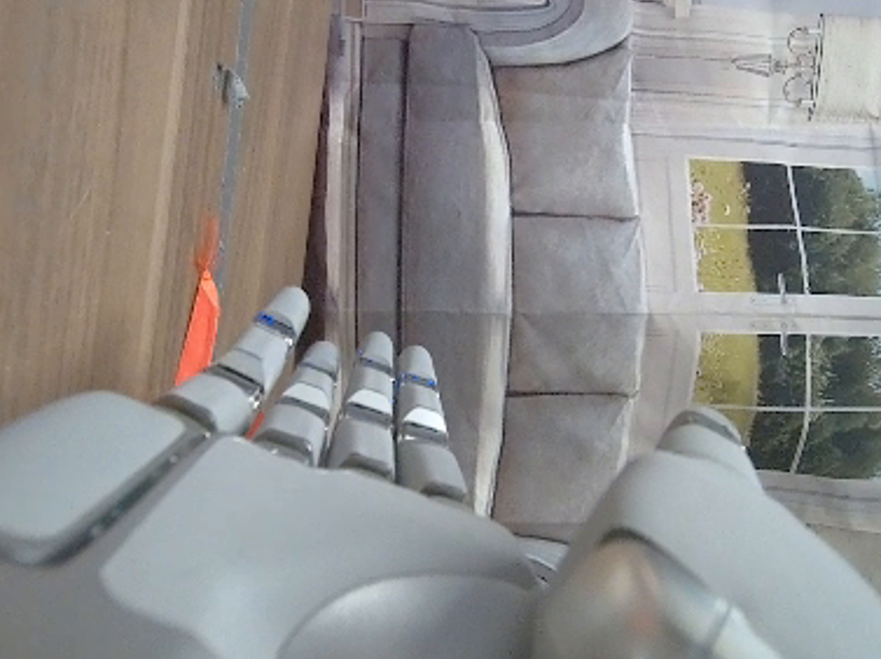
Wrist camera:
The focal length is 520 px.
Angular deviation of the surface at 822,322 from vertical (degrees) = 1
